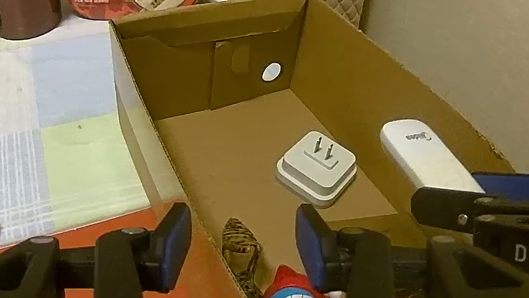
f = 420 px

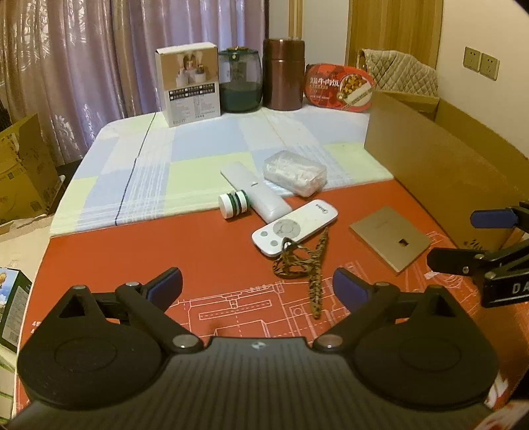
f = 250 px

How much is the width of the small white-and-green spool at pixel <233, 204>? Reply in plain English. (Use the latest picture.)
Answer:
About 3.7 cm.
